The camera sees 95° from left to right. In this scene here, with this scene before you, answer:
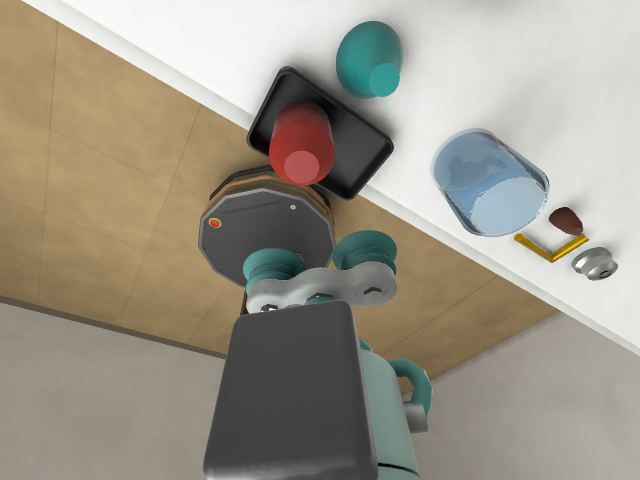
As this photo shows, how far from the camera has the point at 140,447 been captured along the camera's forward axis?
1680mm

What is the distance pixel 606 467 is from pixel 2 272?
3397 millimetres

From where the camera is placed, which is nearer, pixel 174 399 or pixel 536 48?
pixel 536 48

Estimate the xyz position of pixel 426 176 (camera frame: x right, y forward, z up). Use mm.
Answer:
(123, 341, 73)

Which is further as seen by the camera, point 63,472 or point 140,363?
point 140,363

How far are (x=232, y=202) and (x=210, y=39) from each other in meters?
0.851

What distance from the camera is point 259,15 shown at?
24.0cm

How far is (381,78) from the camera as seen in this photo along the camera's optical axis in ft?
0.694

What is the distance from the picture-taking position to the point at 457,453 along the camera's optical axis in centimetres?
221.8

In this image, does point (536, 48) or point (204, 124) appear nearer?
point (536, 48)

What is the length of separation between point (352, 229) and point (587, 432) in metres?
1.781

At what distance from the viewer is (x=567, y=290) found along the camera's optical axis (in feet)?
1.600

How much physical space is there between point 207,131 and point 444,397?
2.649m

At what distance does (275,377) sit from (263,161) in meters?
1.253

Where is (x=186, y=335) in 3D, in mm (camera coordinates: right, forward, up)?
(-929, 2056, -665)

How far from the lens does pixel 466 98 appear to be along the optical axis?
287mm

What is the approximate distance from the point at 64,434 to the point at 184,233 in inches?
49.05

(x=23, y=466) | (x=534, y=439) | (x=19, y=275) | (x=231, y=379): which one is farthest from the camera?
(x=534, y=439)

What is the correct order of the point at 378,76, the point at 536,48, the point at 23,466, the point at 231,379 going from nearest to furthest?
the point at 231,379, the point at 378,76, the point at 536,48, the point at 23,466

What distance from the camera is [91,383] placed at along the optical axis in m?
1.747

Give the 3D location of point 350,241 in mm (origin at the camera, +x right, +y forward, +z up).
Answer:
(15, 143, -1)

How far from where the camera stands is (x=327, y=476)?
0.053 m

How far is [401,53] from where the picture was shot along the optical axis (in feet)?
0.824
